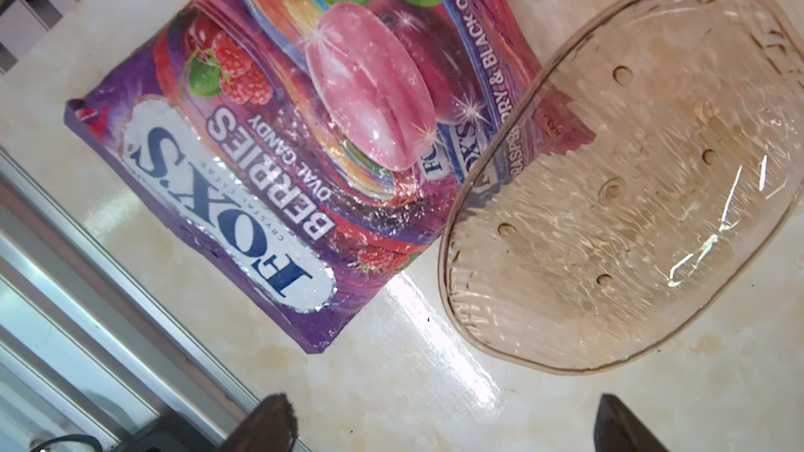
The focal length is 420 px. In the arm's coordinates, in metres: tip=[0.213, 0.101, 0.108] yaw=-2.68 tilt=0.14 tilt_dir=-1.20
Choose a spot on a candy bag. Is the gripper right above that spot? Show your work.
Candy bag: at (301, 118)
Spot straight below the gripper: (435, 247)
Offset right in the picture ≈ -0.043 m
Offset up in the picture ≈ 0.050 m
Picture right, in the arm's axes = (cos(yaw), sin(yaw)) = (cos(-2.68), sin(-2.68)) = (-0.895, -0.445)
Picture up, in the arm's axes = (-sin(yaw), cos(yaw)) = (0.445, -0.895)
Move = offset right × picture right + offset up × picture up = -0.043 × (-0.895, -0.445) + 0.050 × (0.445, -0.895) = (0.061, -0.026) m
New position = tip + move = (0.213, 0.101) + (0.061, -0.026) = (0.274, 0.075) m
Distance to move = √(0.061² + (-0.026)²) = 0.066 m
Lined up (within 0.02 m)? 0.066 ≥ 0.02, so no
